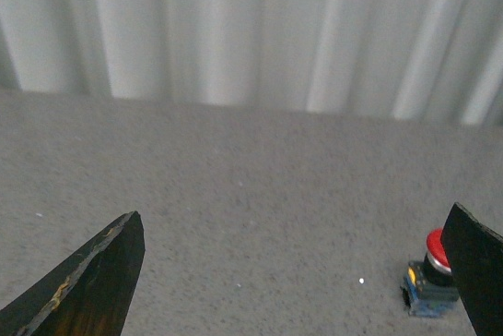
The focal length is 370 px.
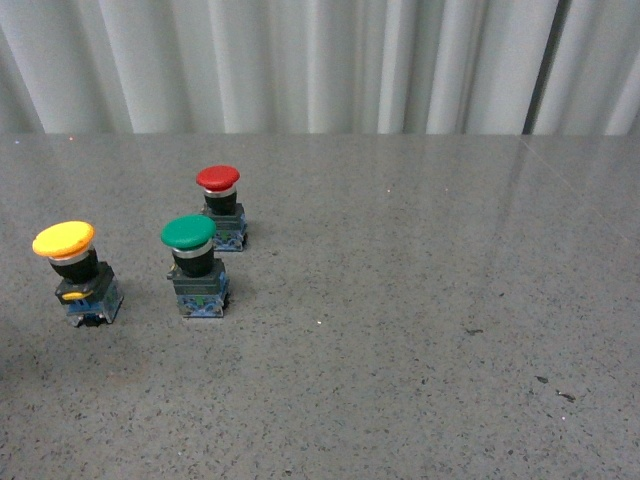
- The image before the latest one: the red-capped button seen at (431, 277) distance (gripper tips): 10 inches.
